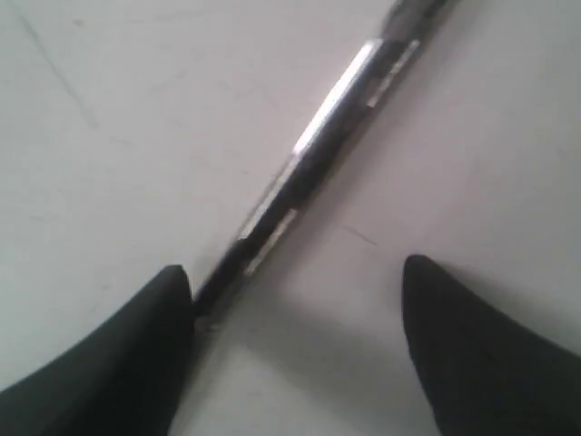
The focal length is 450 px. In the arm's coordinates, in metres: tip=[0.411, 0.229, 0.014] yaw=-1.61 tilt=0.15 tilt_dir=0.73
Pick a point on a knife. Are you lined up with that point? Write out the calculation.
Knife: at (335, 117)
Spot straight below the gripper: (288, 312)
Offset right in the image ≈ 0.010 m
Offset up in the image ≈ 0.052 m
Image right, in the arm's axes = (cos(yaw), sin(yaw)) = (cos(-1.61), sin(-1.61)) = (-0.039, -0.999)
Image up, in the arm's axes = (-sin(yaw), cos(yaw)) = (0.999, -0.039)
Move = offset right × image right + offset up × image up = 0.010 × (-0.039, -0.999) + 0.052 × (0.999, -0.039) = (0.052, -0.012) m
Goal = tip + move = (0.411, 0.229) + (0.052, -0.012) = (0.463, 0.217) m
Length of the move = √(0.052² + (-0.012)²) = 0.053 m
Lined up (within 0.02 m)? 0.053 ≥ 0.02, so no
